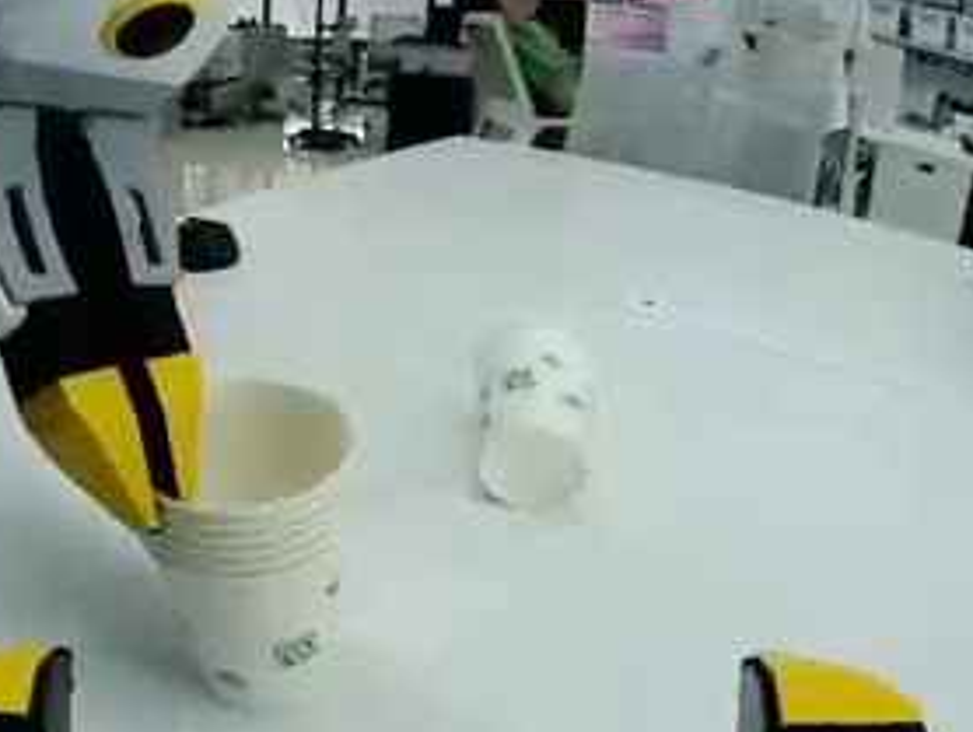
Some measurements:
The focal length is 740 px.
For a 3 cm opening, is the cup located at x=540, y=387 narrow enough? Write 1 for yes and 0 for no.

0

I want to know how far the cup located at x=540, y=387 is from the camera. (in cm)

36.4 cm

